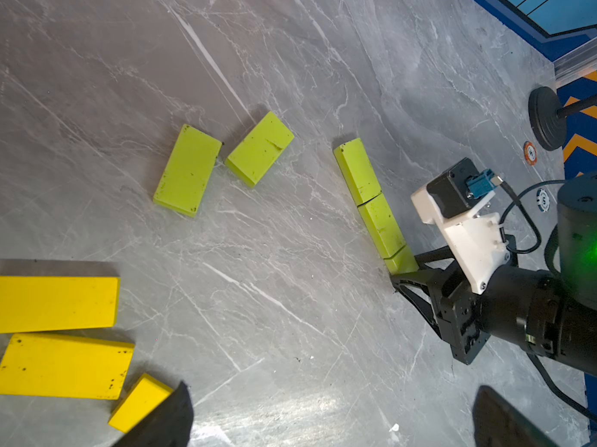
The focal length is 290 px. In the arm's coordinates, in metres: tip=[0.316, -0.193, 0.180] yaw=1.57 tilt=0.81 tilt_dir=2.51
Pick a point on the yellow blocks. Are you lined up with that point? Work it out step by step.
Yellow blocks: at (47, 305)
Spot straight below the gripper: (228, 335)
Gap right in the image ≈ -0.106 m
Gap up in the image ≈ 0.026 m
Image right, in the arm's axes = (cos(yaw), sin(yaw)) = (cos(1.57), sin(1.57)) = (0.001, 1.000)
Image up, in the arm's axes = (-sin(yaw), cos(yaw)) = (-1.000, 0.001)
Move = gap right × image right + gap up × image up = -0.106 × (0.001, 1.000) + 0.026 × (-1.000, 0.001) = (-0.026, -0.106) m
New position = tip + move = (0.316, -0.193) + (-0.026, -0.106) = (0.290, -0.299) m
Distance to move = √((-0.026)² + (-0.106)²) = 0.109 m
Lined up (within 0.02 m)? 0.109 ≥ 0.02, so no
